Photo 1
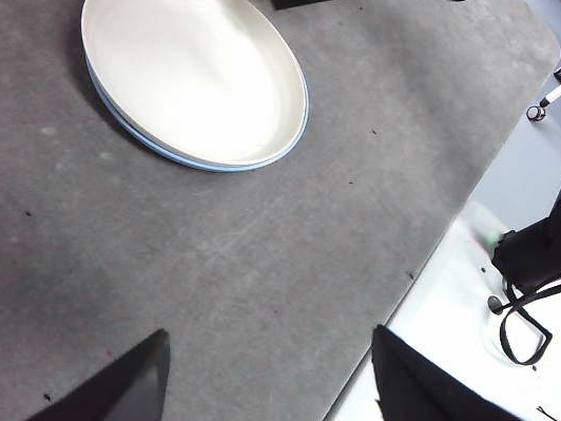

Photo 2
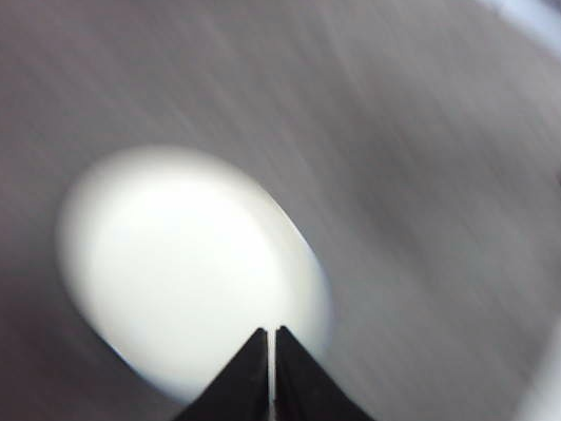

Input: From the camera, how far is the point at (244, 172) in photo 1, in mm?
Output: roughly 428 millimetres
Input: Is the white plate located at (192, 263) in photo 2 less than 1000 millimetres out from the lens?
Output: yes
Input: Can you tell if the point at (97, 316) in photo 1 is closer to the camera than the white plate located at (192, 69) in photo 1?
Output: yes
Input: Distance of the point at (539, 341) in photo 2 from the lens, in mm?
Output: roughly 481 millimetres
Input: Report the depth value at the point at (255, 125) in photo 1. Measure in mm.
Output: roughly 449 millimetres
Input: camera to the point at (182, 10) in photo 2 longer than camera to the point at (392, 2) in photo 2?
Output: no
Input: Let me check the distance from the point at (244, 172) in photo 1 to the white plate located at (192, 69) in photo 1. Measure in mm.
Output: roughly 109 millimetres
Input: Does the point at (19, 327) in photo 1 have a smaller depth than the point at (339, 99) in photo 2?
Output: yes
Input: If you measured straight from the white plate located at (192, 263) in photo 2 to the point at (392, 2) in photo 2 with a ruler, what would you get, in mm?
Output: roughly 612 millimetres
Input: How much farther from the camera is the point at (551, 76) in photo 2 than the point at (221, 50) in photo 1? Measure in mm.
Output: 342 millimetres
